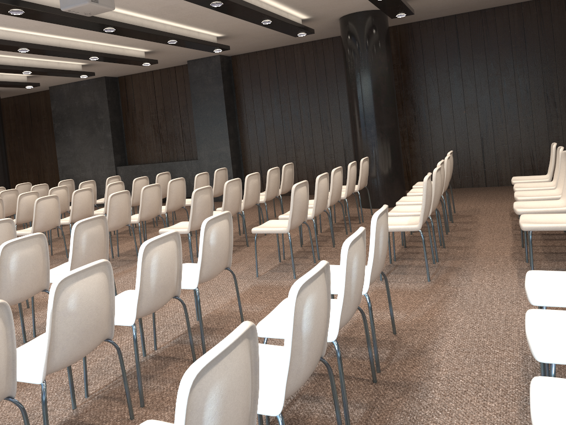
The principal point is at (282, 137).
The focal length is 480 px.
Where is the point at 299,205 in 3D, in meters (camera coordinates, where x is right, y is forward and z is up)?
(0.17, 4.75, -0.67)

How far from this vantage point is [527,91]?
836 cm

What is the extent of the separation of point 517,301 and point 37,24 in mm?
6331

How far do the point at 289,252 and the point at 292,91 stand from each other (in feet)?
16.7

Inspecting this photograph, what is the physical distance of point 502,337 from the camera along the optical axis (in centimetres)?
302

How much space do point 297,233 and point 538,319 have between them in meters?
4.53

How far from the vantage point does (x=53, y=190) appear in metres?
7.80

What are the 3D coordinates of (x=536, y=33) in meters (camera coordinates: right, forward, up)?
(4.32, 8.25, 1.77)

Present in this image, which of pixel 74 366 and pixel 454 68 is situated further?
pixel 454 68

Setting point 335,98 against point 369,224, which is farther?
point 335,98

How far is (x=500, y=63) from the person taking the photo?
27.9 ft

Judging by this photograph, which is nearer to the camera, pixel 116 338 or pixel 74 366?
pixel 74 366

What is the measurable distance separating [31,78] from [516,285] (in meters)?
10.6

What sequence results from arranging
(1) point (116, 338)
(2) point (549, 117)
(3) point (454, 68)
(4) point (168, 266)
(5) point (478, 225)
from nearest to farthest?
1. (4) point (168, 266)
2. (1) point (116, 338)
3. (5) point (478, 225)
4. (2) point (549, 117)
5. (3) point (454, 68)

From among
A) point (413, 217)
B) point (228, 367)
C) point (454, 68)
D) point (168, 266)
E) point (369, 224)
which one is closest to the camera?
point (228, 367)

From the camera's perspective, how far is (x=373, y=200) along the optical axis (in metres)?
7.78

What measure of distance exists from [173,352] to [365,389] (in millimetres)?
1387

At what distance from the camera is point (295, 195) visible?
15.4ft

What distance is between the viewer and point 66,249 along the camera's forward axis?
659 centimetres

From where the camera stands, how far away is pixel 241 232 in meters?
7.09

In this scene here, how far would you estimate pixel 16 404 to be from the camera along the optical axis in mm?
2023

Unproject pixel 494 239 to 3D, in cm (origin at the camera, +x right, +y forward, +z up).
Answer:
(228, 523, -110)

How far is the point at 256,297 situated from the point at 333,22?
5.45 meters
